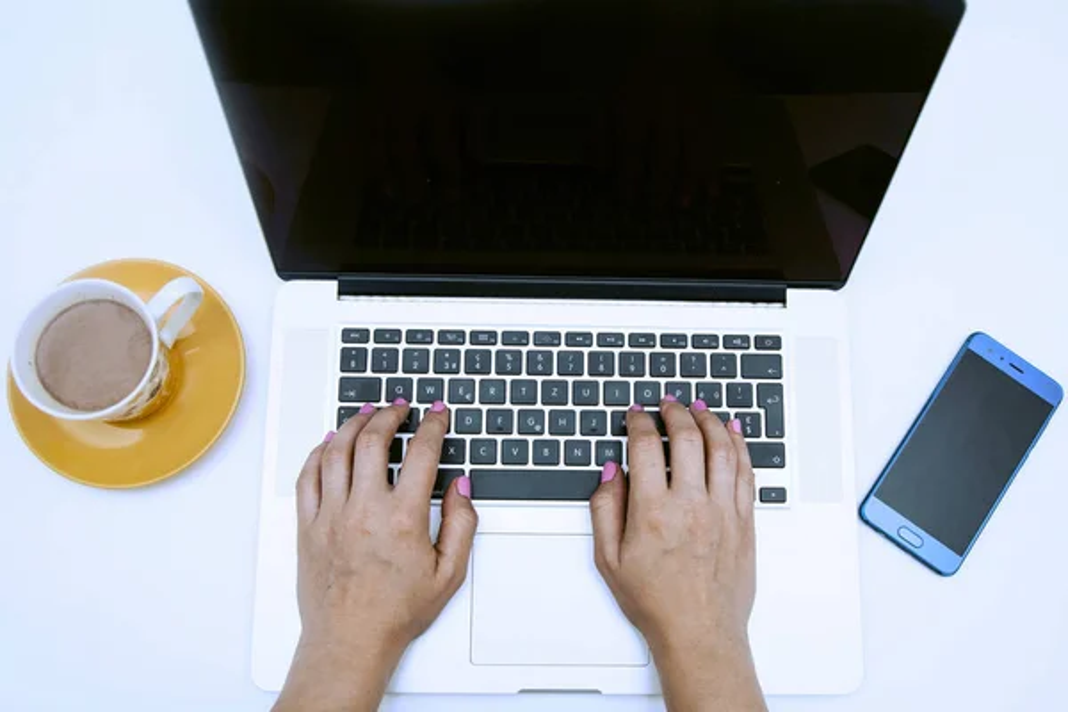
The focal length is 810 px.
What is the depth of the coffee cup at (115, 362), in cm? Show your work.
Opposite edges: (11, 376), (203, 290)
Physical span across the line of sight: about 15.6 cm
Span in the image = sqrt((203 - 11)^2 + (376 - 290)^2) = 210 px
Distance from the camera = focal length * physical span / span in the image = 810 * 15.6 / 210 = 60.2 cm
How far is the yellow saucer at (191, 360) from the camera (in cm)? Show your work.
Opposite edges: (7, 376), (245, 376)
Physical span across the line of sight: about 19.0 cm
Span in the image = 245 - 7 = 238 px
Distance from the camera = focal length * physical span / span in the image = 810 * 19.0 / 238 = 64.7 cm
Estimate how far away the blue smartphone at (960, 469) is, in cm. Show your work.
Opposite edges: (1022, 358), (900, 548)
Physical span across the line of sight: about 18.6 cm
Span in the image = sqrt((1022 - 900)^2 + (548 - 358)^2) = 226 px
Distance from the camera = focal length * physical span / span in the image = 810 * 18.6 / 226 = 66.7 cm
